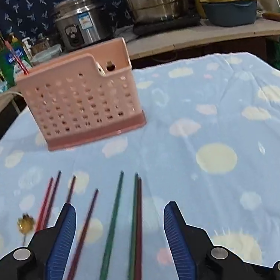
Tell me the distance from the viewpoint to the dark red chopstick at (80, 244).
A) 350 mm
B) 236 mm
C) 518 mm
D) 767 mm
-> B
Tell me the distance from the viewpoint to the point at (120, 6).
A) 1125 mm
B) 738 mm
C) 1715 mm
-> A
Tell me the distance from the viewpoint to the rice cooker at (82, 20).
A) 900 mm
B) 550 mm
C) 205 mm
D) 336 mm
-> A
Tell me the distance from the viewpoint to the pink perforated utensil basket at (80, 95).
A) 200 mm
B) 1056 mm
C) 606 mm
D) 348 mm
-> D
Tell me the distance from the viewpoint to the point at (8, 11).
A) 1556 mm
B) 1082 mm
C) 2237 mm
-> B
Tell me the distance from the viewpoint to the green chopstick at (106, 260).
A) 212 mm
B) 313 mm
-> A
